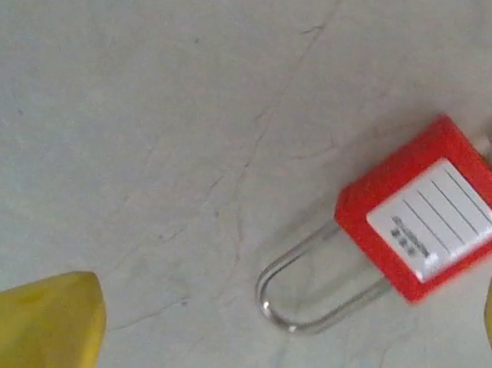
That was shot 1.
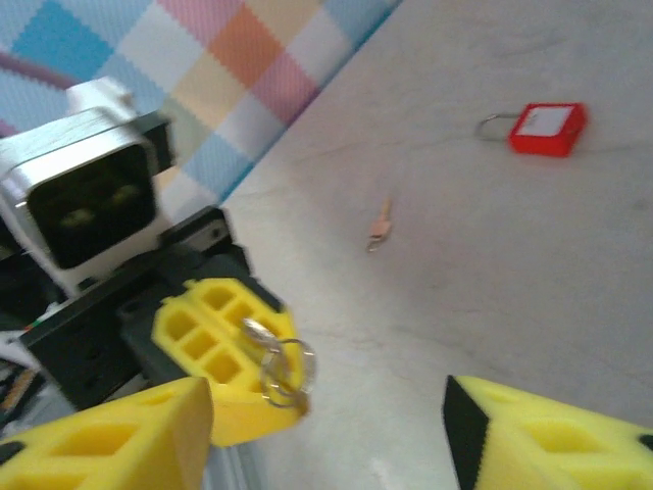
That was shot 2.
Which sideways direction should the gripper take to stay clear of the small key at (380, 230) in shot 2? Left.
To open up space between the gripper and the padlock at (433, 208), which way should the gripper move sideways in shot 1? Left.
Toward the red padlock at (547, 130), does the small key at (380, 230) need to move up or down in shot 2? Up.
